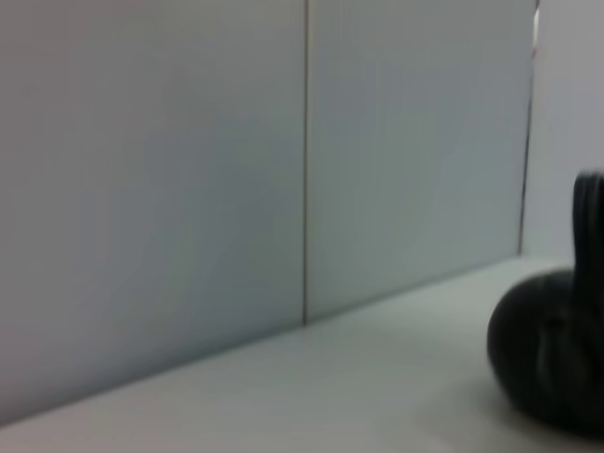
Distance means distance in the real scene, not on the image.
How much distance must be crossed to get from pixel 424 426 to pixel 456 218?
0.378m

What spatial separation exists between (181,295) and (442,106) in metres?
0.366

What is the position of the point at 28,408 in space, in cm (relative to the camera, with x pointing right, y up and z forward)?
(-17.6, -11.7, 44.9)

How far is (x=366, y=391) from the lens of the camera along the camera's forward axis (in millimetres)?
511

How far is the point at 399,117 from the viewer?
68.9cm

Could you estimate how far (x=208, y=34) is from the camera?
0.513 meters

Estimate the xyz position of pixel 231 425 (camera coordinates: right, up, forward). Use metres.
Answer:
(-0.046, -0.129, 0.451)

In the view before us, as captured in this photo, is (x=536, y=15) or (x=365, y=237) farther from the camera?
(x=536, y=15)

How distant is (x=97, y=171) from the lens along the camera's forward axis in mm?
462

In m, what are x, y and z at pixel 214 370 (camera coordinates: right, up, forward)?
(-0.069, -0.113, 0.546)

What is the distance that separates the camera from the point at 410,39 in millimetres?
687

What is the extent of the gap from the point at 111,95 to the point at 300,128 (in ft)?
0.593

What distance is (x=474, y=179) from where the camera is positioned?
0.805m

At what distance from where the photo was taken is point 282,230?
1.946 ft

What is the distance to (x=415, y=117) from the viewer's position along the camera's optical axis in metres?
0.708

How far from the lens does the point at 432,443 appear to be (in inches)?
16.99

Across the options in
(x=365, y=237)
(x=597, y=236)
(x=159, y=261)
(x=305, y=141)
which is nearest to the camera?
(x=597, y=236)

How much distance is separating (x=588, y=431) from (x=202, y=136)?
321 millimetres

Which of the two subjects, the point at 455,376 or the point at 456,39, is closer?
the point at 455,376

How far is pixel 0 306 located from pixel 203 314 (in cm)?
15.9

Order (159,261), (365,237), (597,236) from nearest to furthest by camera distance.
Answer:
(597,236) < (159,261) < (365,237)

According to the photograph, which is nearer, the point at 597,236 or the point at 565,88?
the point at 597,236

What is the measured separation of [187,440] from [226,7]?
1.007 feet
